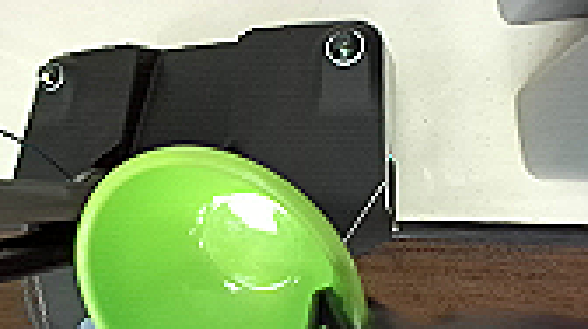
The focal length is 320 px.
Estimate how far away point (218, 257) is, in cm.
16.9
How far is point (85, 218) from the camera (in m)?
0.145
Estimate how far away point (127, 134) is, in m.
0.544
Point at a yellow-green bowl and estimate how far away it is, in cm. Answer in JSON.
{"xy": [218, 236], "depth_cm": 16.9}
